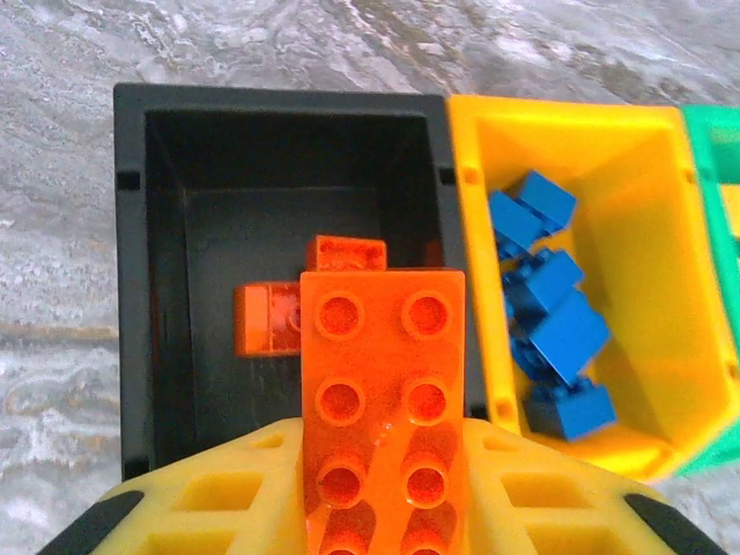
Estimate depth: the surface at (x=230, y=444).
Roughly 78 millimeters from the viewpoint.
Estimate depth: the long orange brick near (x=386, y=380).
Roughly 84 millimeters from the viewpoint.
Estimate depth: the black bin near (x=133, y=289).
Roughly 141 millimeters from the viewpoint.
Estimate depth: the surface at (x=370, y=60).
Roughly 263 millimeters from the viewpoint.
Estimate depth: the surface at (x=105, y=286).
Roughly 209 millimeters from the viewpoint.
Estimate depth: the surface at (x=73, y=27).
Roughly 224 millimeters from the viewpoint.
